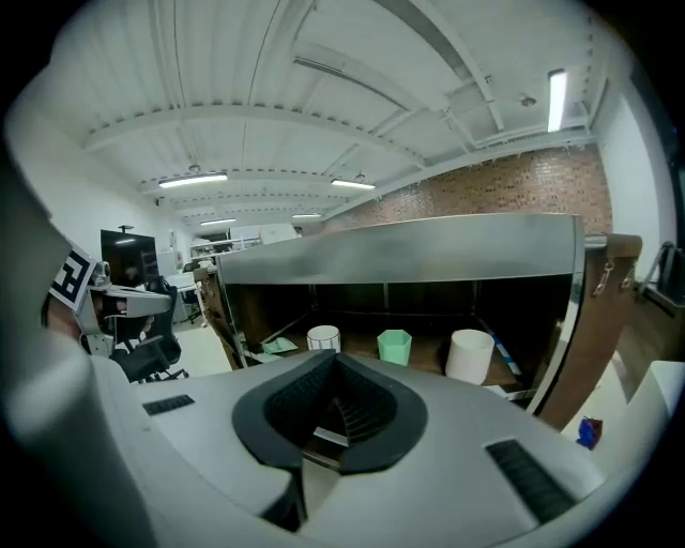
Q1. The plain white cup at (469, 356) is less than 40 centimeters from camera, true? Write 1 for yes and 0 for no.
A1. 1

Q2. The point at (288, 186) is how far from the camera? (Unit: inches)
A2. roughly 158.1 inches

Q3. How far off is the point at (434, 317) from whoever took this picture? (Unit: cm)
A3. roughly 55.5 centimeters

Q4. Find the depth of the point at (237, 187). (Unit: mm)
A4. roughly 3390 millimeters

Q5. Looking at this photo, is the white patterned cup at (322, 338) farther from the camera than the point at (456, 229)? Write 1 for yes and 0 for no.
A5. 1

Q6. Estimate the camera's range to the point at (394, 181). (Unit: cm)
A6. roughly 380.6 centimeters

